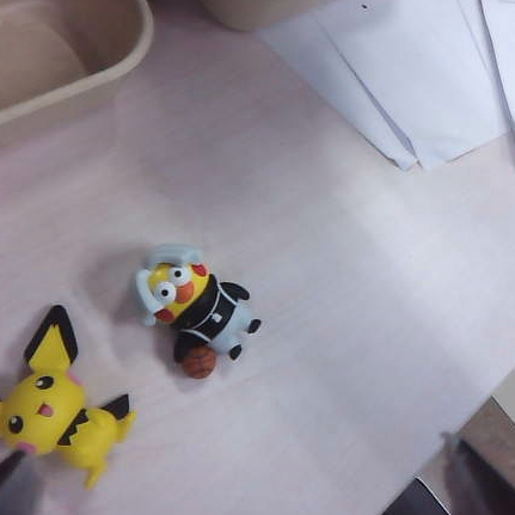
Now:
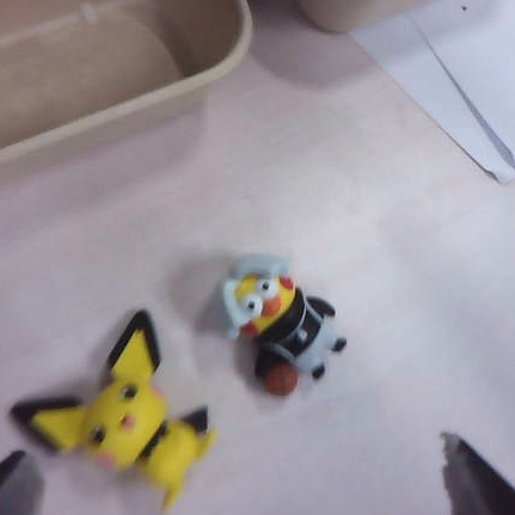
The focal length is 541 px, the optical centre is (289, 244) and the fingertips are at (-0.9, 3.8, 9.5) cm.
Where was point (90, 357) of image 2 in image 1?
[6, 354]
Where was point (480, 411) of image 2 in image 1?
[393, 378]
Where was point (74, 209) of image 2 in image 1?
out of view
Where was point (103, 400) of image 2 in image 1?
[19, 392]
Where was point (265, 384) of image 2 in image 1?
[185, 367]
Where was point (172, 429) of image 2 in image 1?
[92, 415]
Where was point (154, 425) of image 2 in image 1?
[73, 412]
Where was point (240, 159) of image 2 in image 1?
[152, 155]
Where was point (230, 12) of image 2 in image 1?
[131, 12]
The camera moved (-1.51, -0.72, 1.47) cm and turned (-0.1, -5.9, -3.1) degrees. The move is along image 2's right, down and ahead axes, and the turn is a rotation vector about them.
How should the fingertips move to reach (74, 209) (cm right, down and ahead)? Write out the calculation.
Same point in image 1: out of view, so can't triangulate
Estimated depth ~ 26.0 cm
Right of the camera = (x - centre x) * depth / focal length = (74 - 289) * 26.0 / 541 = -10.3 cm
Down from the camera = (y - centre y) * depth / focal length = (209 - 244) * 26.0 / 541 = -1.7 cm
From the fingertips = (right, down, depth) - fingertips = (-10.3, -1.7, 26.0) - (-0.9, 3.8, 9.5) = (-9.4, -5.5, 16.5) cm
Between the fingers? no
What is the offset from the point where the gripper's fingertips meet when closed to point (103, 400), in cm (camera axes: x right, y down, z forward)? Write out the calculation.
Same point in image 1: (19, 392)
Lens distortion: small
Corrected for the turn = (19, 392) rotated by (0.1, 5.9, 3.1) degrees = (78, 372)
Shift in y = 372 - 400 = -28 px
Pixels from centre = 372 - 244 = 128 px
Depth = (focal length * move down - pixels from centre * move ahead) / shift = (541 * (-0.72) - 128 * 1.47) / (-28) = (-389.52 - 188.16) / (-28) = -577.68 / (-28) = 20.6 cm
Right of the camera = (x - centre x) * depth / focal length = (103 - 289) * 20.6 / 541 = -7.1 cm
Down from the camera = (y - centre y) * depth / focal length = (400 - 244) * 20.6 / 541 = 5.9 cm
From the fingertips = (right, down, depth) - fingertips = (-7.1, 5.9, 20.6) - (-0.9, 3.8, 9.5) = (-6.2, 2.1, 11.1) cm
Between the fingers? no
